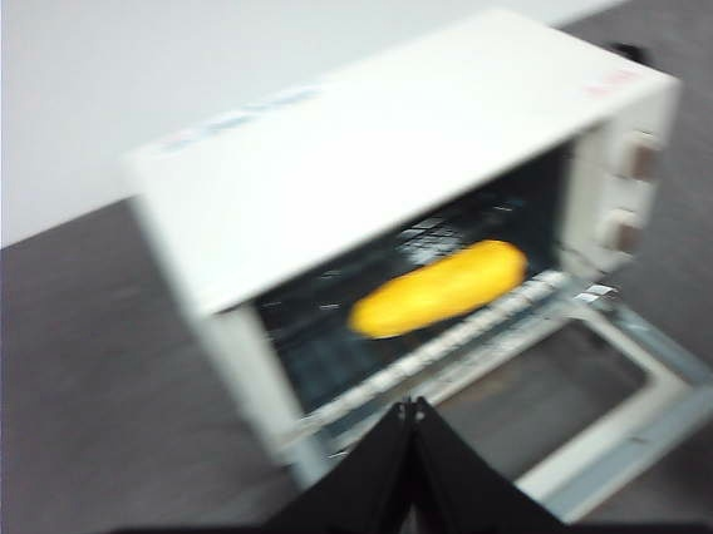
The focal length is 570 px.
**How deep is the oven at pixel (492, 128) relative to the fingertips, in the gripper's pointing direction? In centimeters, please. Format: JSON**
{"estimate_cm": 30.3}

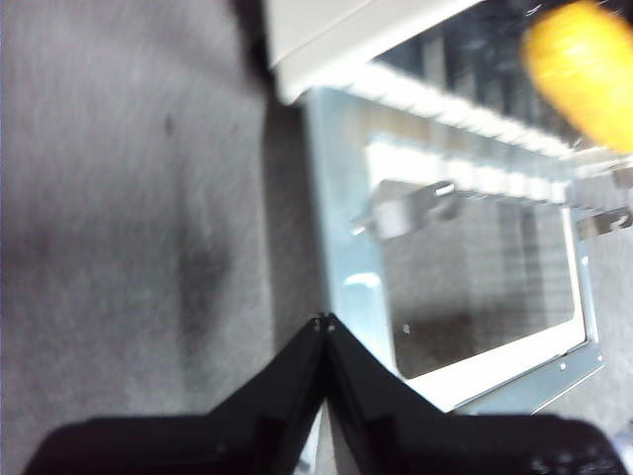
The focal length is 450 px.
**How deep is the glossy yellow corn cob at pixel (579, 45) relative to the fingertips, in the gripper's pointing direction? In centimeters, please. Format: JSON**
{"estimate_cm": 10.4}

